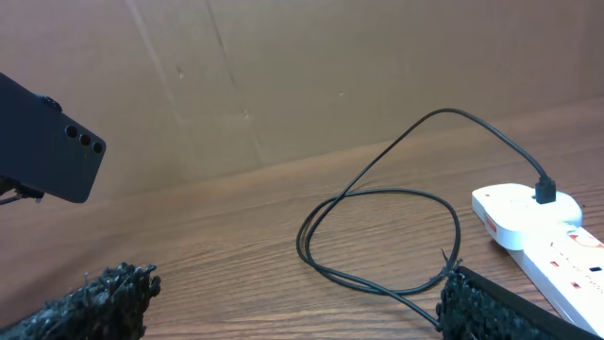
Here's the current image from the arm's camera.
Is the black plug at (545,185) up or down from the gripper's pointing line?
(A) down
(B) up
(A) down
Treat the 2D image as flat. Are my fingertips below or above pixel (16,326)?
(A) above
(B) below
(A) above
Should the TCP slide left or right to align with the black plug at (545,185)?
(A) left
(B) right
(B) right
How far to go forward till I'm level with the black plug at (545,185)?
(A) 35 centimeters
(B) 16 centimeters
(B) 16 centimeters
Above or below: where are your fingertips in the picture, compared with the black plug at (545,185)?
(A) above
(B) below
(B) below
